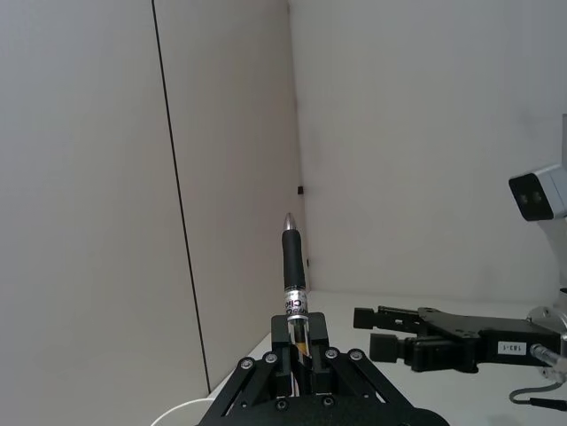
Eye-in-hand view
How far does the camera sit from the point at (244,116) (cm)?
60.2 cm
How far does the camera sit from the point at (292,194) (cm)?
77.4 cm
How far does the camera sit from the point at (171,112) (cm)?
45.4 cm
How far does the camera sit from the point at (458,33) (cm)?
63.3 cm
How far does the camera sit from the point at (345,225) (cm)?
79.5 cm
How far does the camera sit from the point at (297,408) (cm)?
11.0 cm
